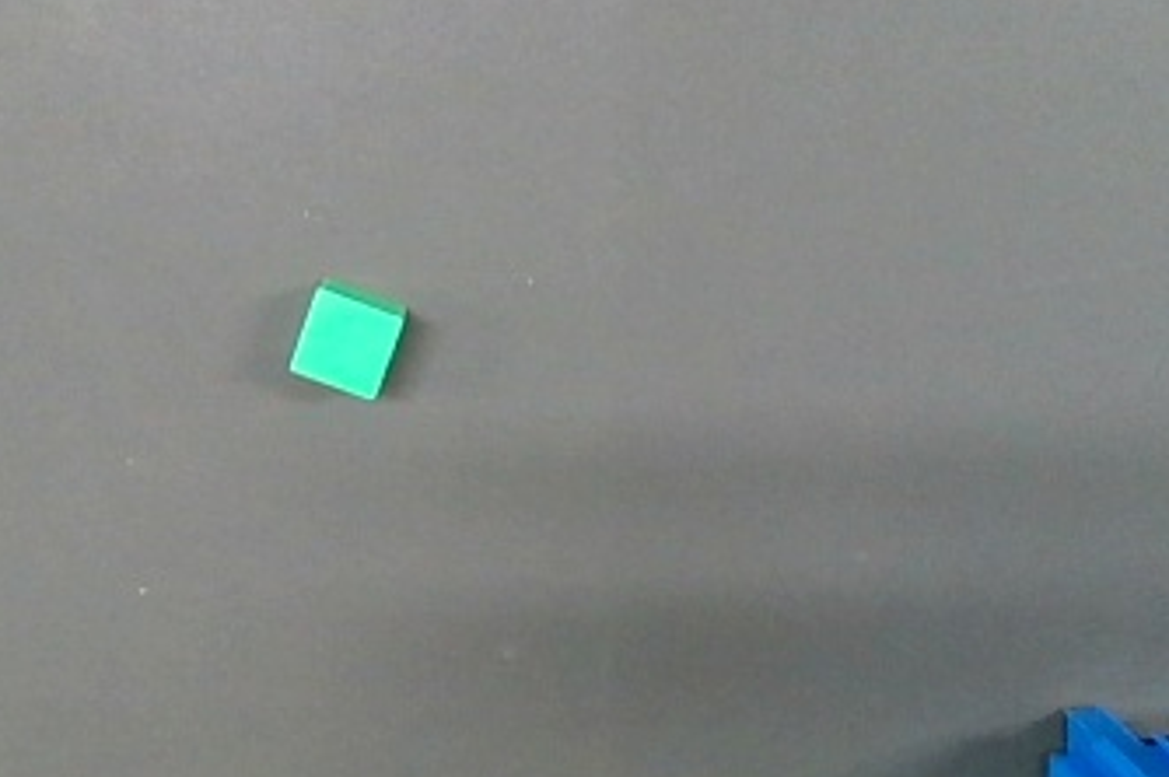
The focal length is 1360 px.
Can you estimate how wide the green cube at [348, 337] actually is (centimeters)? about 3.7 centimeters
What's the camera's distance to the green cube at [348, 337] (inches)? about 21.7 inches
